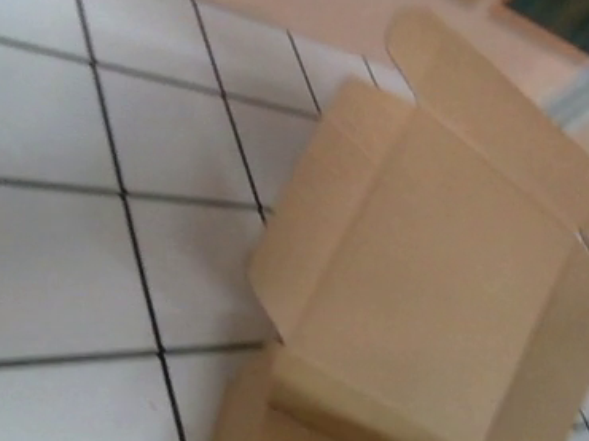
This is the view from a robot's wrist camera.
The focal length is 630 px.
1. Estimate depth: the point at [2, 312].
about 29.2 centimeters
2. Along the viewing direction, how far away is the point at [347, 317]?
about 32.7 centimeters
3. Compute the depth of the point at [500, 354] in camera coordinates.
about 35.9 centimeters
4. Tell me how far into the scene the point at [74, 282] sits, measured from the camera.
about 32.3 centimeters
